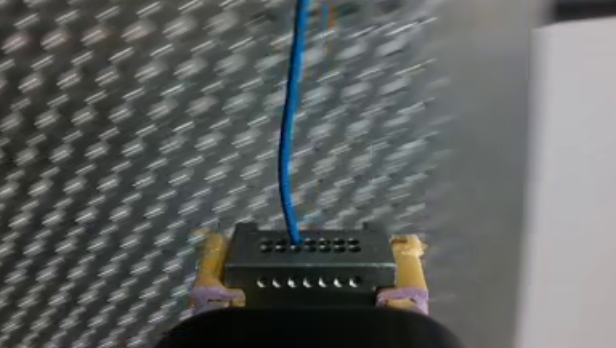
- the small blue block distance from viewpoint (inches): No small blue block in this image
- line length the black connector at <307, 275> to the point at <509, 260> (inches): 8.4
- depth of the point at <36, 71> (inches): 9.4
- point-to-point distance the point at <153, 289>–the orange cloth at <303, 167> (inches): Not in the image
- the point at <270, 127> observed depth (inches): 9.9
